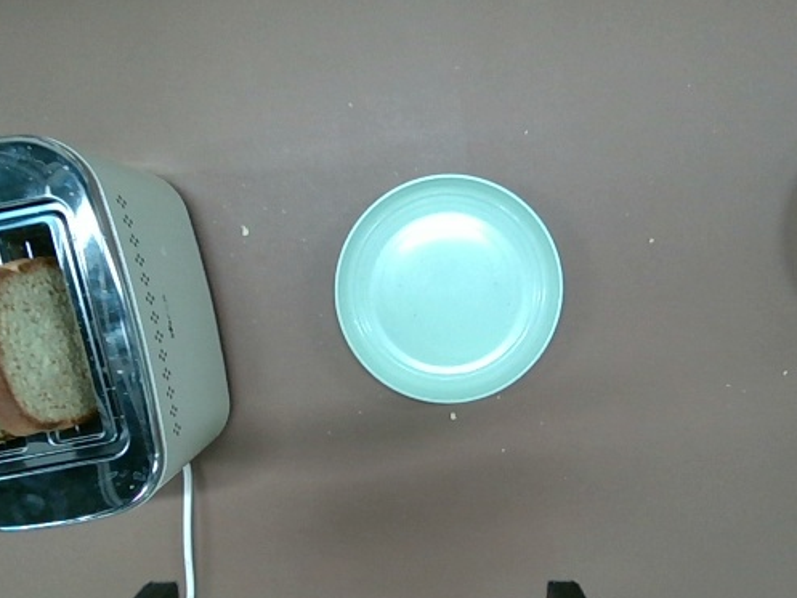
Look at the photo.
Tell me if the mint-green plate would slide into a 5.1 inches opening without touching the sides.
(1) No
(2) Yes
1
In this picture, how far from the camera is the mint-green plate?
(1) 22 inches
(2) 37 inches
1
